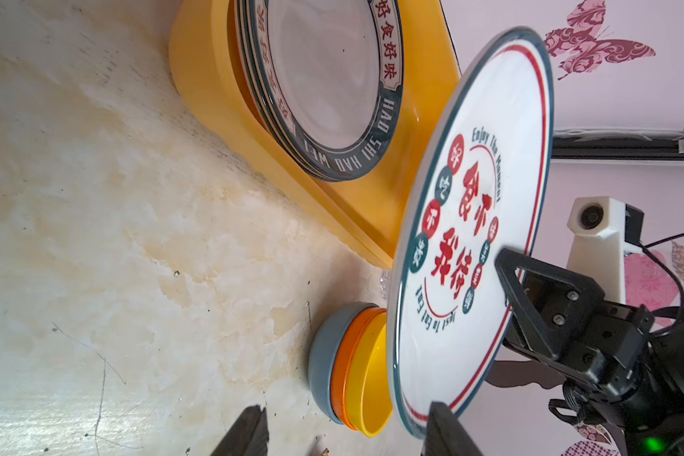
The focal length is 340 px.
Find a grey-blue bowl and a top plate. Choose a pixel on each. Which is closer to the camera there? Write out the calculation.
Grey-blue bowl: at (325, 344), depth ≈ 32.5 cm
Top plate: at (480, 180), depth ≈ 19.2 cm
Compare the depths: 19.2 < 32.5
Answer: top plate
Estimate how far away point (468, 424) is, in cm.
76.2
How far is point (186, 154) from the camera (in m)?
0.218
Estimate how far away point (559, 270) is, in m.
0.252
